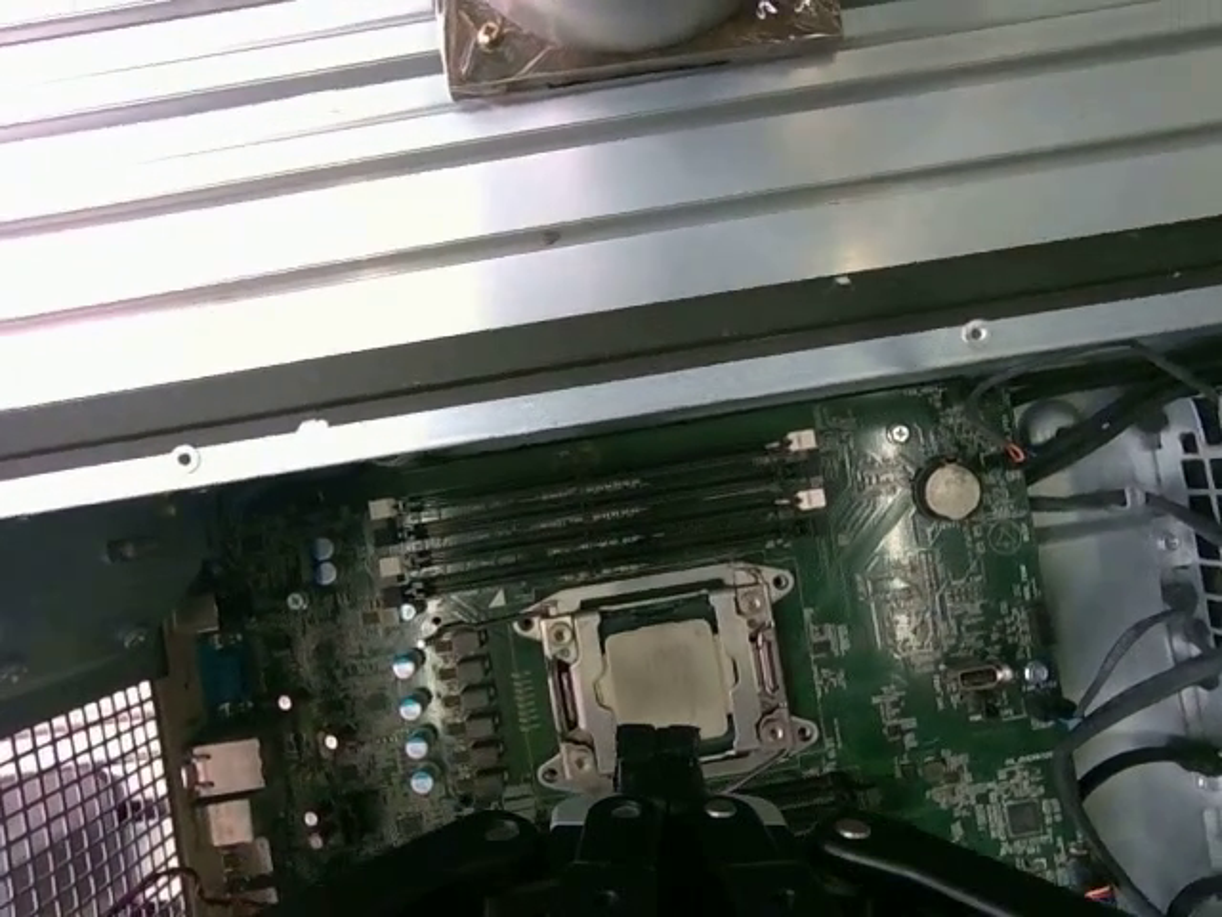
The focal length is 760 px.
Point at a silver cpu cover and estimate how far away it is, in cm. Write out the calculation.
Pixel: (669, 648)
Endpoints: (551, 697), (780, 662)
Size in the image = sqrt((780 - 551)^2 + (697 - 662)^2) = 232 px
Actual size ≈ 8.3 cm
Distance = focal length * actual size / size in the image = 760 * 8.3 / 232 = 27.2 cm
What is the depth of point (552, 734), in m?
0.275
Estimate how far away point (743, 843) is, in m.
0.105
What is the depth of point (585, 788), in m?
0.270
